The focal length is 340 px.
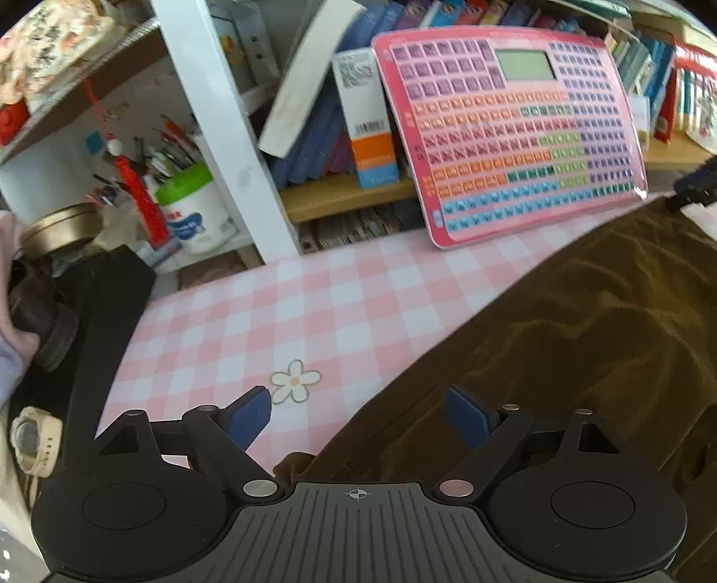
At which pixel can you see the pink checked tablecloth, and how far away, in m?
[278, 314], 0.288 m

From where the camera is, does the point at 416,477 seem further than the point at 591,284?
No

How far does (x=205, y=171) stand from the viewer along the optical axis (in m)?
0.345

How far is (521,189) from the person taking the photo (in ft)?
0.911

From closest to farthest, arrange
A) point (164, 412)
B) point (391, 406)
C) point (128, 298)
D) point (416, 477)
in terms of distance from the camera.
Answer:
point (416, 477)
point (391, 406)
point (164, 412)
point (128, 298)

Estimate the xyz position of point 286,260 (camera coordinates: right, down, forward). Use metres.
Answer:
(-0.076, -0.050, 0.340)

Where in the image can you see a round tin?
[62, 228]

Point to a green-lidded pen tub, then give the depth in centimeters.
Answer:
[193, 206], 34.9 centimeters

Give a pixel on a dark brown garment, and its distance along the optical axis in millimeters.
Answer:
[582, 323], 179 millimeters

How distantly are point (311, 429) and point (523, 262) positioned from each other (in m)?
0.217

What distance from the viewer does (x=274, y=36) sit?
383 mm

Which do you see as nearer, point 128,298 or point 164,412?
point 164,412

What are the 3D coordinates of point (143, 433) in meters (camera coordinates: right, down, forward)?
(-0.058, 0.034, 0.072)

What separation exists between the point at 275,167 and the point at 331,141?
0.235 ft

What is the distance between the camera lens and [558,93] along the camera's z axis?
0.813 feet

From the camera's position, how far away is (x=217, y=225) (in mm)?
375

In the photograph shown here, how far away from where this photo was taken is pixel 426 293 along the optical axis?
264mm

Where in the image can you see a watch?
(35, 440)

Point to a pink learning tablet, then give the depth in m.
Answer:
[511,130], 0.260 m

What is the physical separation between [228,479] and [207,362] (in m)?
0.230

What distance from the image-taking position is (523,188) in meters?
0.277

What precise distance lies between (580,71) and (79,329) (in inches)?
24.34

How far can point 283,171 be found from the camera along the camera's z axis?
35.9 cm
